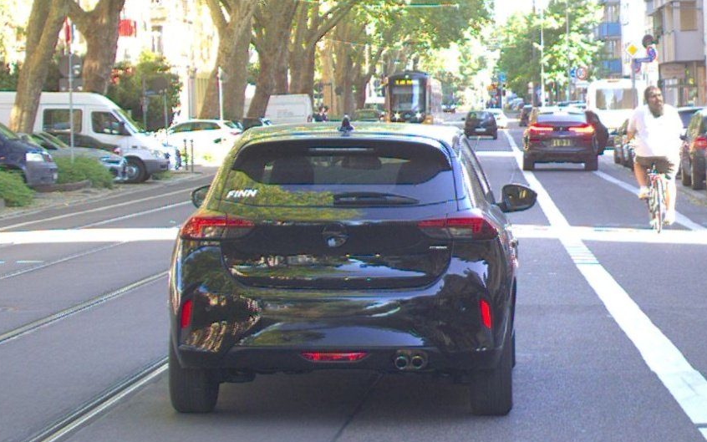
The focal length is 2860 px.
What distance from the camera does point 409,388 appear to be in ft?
46.2

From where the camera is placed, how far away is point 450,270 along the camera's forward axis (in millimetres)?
13377

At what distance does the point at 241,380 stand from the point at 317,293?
1.82 ft

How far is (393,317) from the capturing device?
13.2m

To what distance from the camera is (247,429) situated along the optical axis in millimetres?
13895

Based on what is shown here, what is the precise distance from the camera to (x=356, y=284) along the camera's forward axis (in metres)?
13.3

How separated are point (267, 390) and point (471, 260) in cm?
126

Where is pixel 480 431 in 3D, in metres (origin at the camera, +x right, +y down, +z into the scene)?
(0.61, 1.01, 13.85)

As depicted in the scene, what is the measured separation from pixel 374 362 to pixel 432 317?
333 mm

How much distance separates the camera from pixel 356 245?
1330cm

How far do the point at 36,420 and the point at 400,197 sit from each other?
2384 mm

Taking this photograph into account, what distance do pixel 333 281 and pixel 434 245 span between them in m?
0.50

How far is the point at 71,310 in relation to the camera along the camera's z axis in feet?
75.7

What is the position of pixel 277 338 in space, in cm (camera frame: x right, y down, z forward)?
(-35, 53, 1315)

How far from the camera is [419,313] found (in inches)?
523

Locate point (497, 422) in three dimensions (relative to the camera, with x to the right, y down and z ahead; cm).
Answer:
(69, 96, 1372)

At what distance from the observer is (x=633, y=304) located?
22907mm

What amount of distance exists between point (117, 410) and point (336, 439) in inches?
75.6
